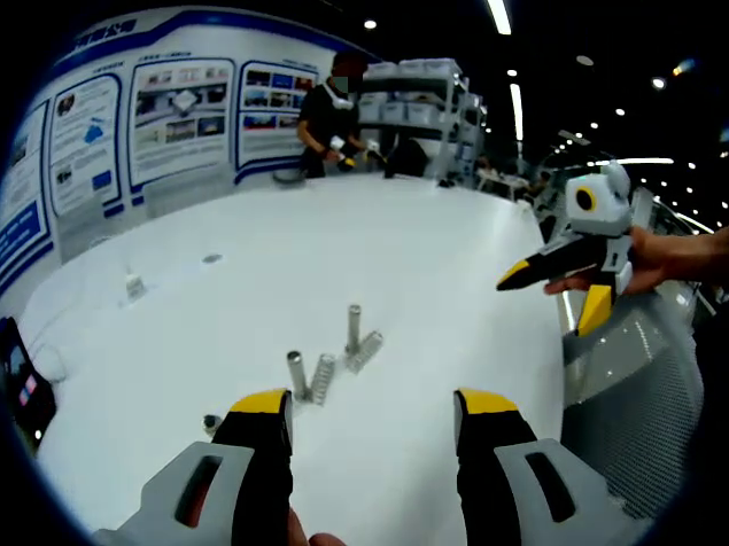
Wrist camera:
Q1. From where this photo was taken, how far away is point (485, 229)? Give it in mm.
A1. ~681 mm

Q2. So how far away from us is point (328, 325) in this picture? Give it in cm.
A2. ~28.5 cm

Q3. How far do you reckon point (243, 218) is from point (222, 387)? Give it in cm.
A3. ~54.8 cm

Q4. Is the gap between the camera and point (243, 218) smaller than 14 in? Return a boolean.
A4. False

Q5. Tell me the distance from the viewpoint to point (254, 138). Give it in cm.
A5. ~185.5 cm

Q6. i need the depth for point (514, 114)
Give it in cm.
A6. ~390.7 cm

